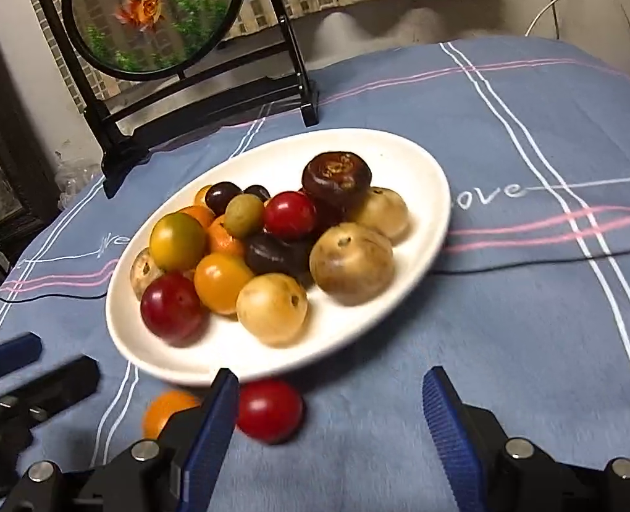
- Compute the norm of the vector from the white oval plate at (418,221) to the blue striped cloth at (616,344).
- about 0.141 m
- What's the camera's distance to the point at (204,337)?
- about 0.228 m
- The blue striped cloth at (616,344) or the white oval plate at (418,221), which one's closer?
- the blue striped cloth
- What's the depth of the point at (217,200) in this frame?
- about 0.270 m
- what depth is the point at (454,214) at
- about 0.241 m
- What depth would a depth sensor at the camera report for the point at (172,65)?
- about 0.486 m
